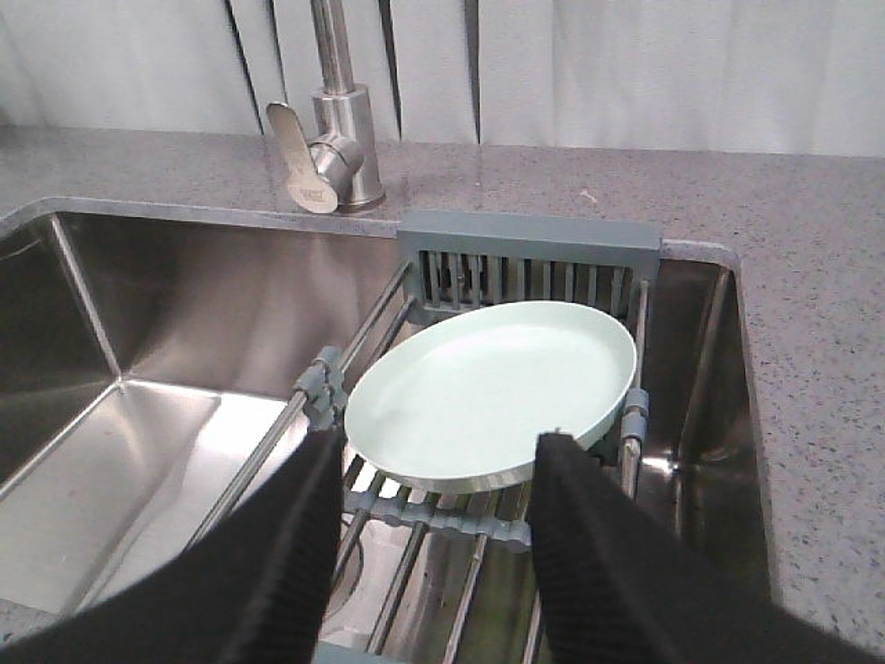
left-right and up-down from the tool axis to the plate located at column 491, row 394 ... 1.4 inches to the right, 5.6 inches down
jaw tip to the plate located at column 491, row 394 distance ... 12.8 inches
